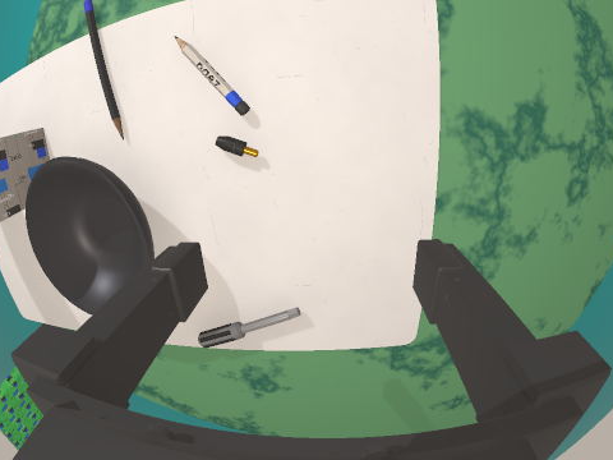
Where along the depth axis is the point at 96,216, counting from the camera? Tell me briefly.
Maybe 243mm.

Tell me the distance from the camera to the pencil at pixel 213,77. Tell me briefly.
Its depth is about 191mm.

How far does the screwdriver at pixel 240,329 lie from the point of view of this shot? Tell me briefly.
Estimated at 272mm.

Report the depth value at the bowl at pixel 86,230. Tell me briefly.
Its depth is about 248mm.

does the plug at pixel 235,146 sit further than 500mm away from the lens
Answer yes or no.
no

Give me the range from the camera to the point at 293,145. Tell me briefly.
217mm.

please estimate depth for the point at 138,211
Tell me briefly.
197mm, roughly.

